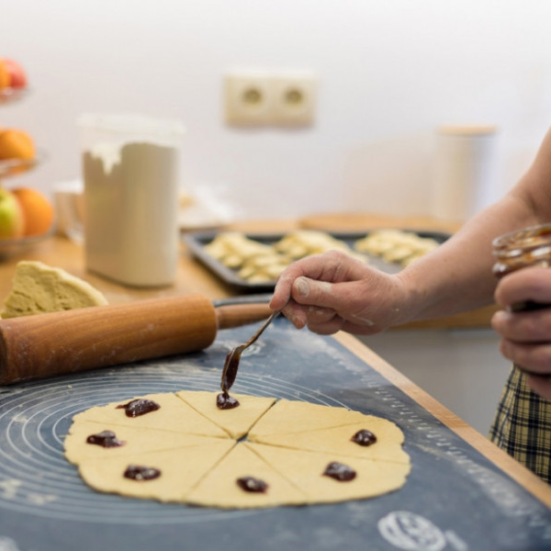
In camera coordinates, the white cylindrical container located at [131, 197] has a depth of 1.6 m.
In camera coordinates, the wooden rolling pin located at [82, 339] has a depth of 1.3 m.
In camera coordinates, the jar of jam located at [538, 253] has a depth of 1.1 m.
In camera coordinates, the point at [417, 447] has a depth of 1.2 m.
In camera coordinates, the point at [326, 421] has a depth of 1.2 m.
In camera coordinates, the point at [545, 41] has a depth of 2.2 m.
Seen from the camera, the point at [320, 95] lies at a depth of 2.1 m.
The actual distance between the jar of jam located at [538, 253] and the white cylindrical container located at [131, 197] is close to 0.7 m.
